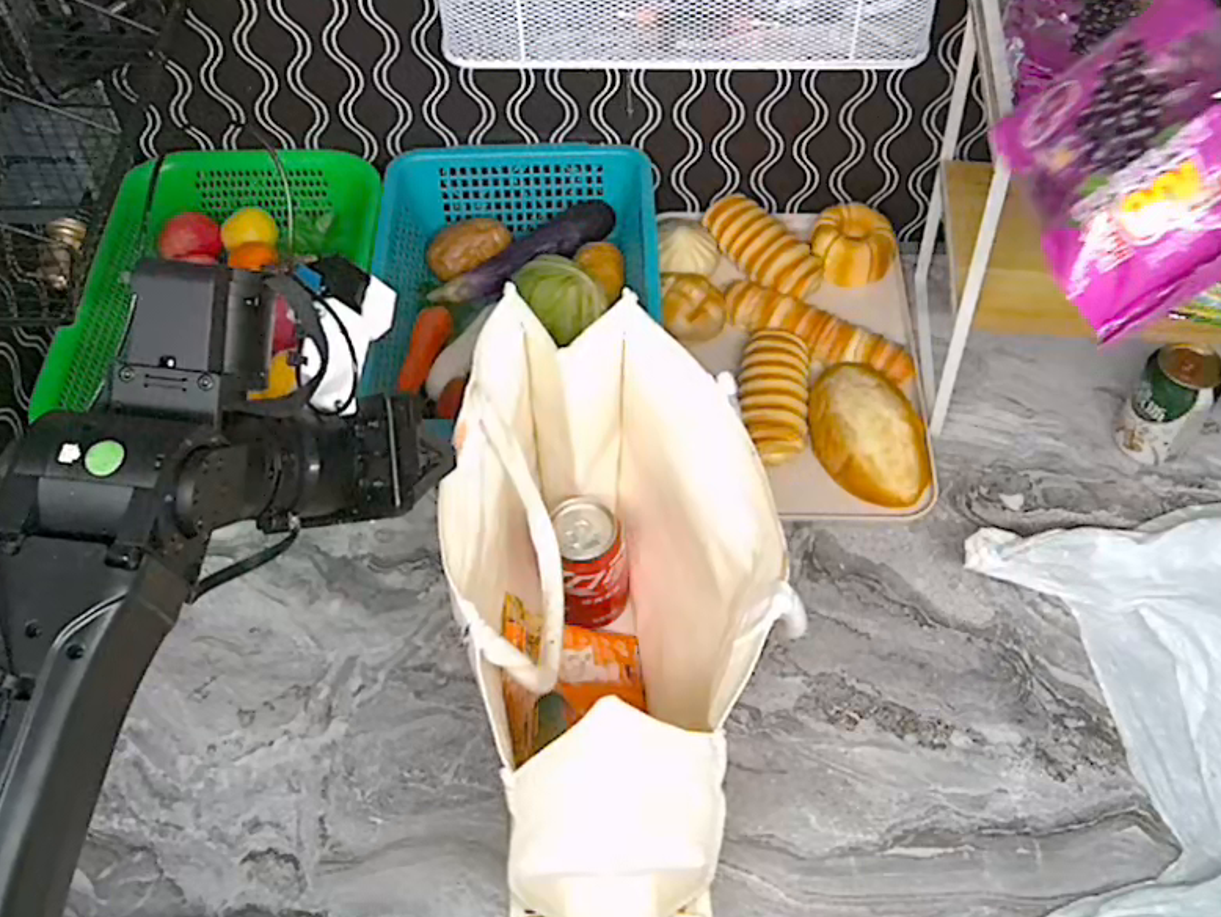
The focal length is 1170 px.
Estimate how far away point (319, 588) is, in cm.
98.4
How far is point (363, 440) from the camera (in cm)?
62.7
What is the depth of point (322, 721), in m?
0.91
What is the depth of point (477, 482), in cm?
75.7
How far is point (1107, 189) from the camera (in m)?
0.59
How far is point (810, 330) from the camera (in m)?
1.12
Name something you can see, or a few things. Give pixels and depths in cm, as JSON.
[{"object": "oval golden bread loaf", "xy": [865, 427], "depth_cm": 102.2}, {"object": "purple eggplant", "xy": [587, 222], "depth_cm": 117.5}, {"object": "pumpkin shaped bread", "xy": [854, 244], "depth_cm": 117.4}, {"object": "teal plastic basket", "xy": [422, 189], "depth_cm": 117.3}]
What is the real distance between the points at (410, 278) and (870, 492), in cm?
48.3
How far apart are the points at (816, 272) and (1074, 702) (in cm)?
47.1
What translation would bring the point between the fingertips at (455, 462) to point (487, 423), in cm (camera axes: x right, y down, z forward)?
1.6, -2.3, 2.3
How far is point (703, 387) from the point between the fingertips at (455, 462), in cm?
16.9
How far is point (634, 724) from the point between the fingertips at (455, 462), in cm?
20.2
